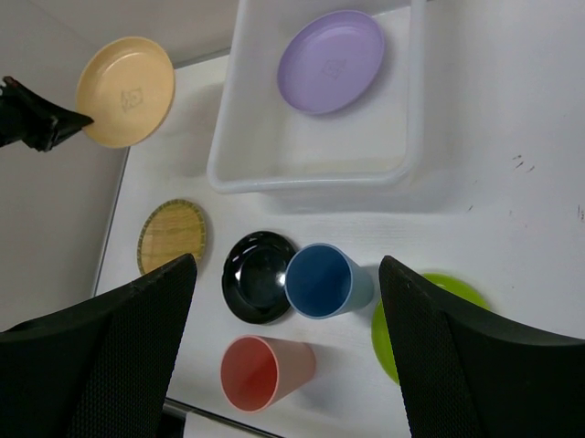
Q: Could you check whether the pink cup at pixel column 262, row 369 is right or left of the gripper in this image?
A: left
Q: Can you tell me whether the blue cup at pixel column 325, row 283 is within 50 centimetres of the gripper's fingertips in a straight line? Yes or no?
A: yes
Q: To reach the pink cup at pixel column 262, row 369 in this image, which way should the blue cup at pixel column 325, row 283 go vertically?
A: down
